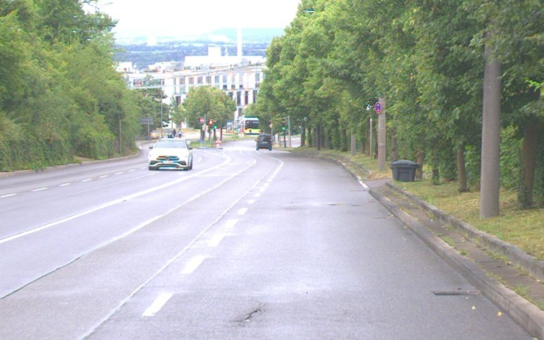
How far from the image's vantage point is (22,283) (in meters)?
20.7

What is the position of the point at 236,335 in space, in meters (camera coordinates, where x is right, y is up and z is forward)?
(-0.28, -1.32, 15.58)

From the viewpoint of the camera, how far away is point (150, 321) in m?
16.6

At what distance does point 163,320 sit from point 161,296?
269 centimetres

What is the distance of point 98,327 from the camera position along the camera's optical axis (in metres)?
16.0

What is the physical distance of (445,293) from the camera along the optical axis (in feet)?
64.2

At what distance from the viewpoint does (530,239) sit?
945 inches

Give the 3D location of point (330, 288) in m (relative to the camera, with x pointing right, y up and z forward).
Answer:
(0.61, -1.22, 20.17)

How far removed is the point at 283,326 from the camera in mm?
16277

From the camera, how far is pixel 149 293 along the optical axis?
19232mm

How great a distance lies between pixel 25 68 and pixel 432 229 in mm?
48328

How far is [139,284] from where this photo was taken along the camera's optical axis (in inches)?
824

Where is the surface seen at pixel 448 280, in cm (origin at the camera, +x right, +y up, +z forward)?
(198, -124, 2173)

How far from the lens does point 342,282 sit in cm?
2108

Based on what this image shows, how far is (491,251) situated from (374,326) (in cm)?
840
